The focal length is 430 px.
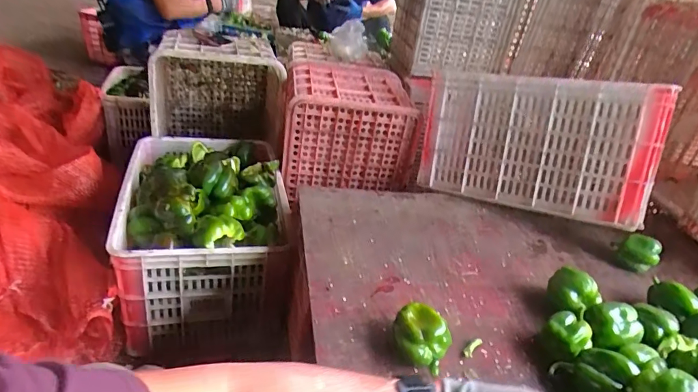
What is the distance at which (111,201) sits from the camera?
1116mm

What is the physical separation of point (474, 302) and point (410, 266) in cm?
12.8

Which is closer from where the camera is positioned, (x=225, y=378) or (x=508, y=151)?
(x=225, y=378)

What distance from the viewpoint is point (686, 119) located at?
131.0cm

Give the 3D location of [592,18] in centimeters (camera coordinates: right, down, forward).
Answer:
(73.6, -53.6, 131.2)

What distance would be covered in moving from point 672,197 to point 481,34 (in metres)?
0.76

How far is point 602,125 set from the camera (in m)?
0.89

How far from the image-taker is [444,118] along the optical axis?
3.510 ft

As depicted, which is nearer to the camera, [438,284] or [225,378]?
[225,378]

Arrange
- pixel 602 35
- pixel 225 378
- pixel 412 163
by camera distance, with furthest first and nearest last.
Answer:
pixel 602 35, pixel 412 163, pixel 225 378

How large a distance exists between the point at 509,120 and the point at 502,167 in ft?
0.36

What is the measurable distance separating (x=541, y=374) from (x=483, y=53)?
102.6cm

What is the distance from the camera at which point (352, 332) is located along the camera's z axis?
2.168 ft

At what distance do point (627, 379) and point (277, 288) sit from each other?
0.64 m

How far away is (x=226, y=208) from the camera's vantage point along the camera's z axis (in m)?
0.94

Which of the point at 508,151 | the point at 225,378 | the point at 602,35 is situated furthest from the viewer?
the point at 602,35

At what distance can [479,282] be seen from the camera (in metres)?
0.79

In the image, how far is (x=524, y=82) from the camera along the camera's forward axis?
0.96m

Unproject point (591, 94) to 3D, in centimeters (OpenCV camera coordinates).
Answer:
(49.4, -20.7, 88.4)

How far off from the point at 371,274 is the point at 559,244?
46.8 centimetres

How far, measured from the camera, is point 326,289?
719 mm

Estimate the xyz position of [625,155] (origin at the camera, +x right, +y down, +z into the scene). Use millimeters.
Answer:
(566, -83, 887)

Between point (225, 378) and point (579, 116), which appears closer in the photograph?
point (225, 378)
